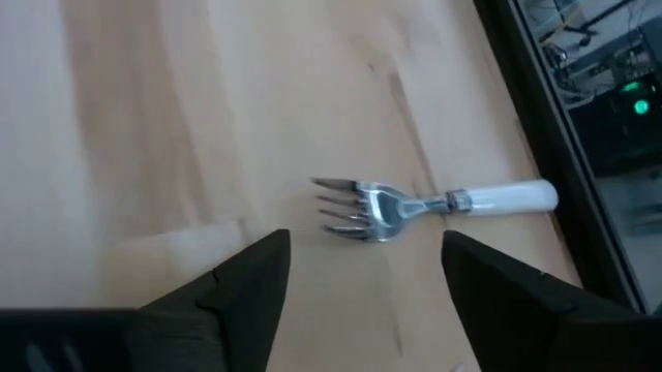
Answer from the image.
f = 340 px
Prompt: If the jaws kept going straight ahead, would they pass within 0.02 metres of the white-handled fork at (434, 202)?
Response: no

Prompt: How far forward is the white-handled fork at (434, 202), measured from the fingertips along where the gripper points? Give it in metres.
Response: 0.046 metres

